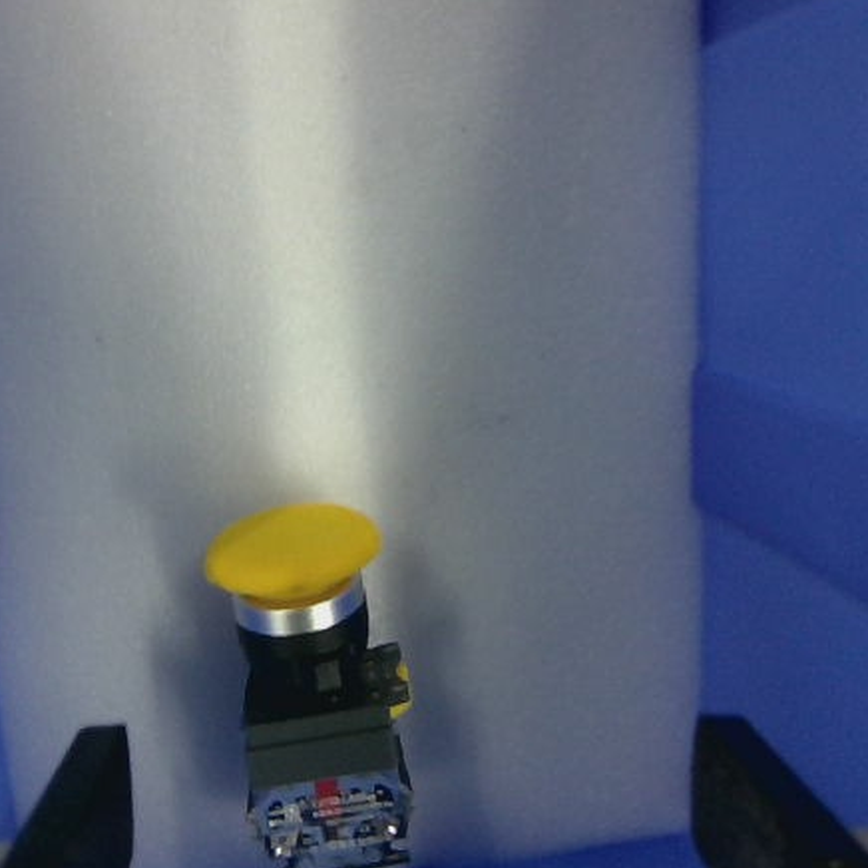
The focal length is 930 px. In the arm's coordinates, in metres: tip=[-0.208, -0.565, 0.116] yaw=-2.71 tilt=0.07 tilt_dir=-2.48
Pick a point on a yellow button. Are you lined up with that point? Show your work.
Yellow button: pixel (291, 556)
Going straight down, the gripper lands at: (378, 650)
Gap right in the image ≈ -0.018 m
Gap up in the image ≈ 0.023 m
Image right, in the arm's axes = (cos(yaw), sin(yaw)) = (cos(-2.71), sin(-2.71)) = (-0.908, -0.418)
Image up, in the arm's axes = (-sin(yaw), cos(yaw)) = (0.418, -0.908)
Move = gap right × image right + gap up × image up = -0.018 × (-0.908, -0.418) + 0.023 × (0.418, -0.908) = (0.026, -0.013) m
New position = tip + move = (-0.208, -0.565) + (0.026, -0.013) = (-0.182, -0.578) m
Distance to move = √(0.026² + (-0.013)²) = 0.029 m
Lined up (within 0.02 m)? 0.029 ≥ 0.02, so no
